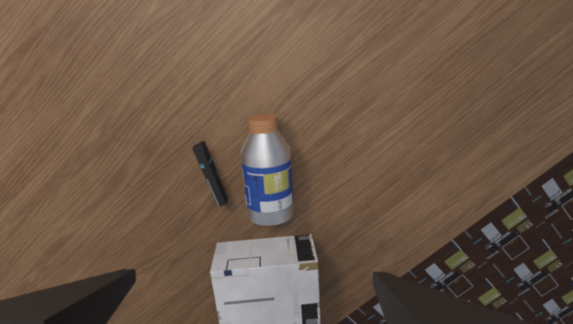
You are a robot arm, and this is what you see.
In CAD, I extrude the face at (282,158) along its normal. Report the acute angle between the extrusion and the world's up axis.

40 degrees

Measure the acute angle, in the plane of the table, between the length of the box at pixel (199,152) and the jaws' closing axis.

72 degrees

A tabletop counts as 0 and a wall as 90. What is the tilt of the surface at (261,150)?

32 degrees

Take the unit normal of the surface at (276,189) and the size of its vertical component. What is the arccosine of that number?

20 degrees

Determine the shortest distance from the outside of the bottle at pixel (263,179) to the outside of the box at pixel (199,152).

2 cm

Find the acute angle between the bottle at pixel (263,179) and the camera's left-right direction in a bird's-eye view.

87 degrees

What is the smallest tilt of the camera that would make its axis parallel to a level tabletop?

69 degrees

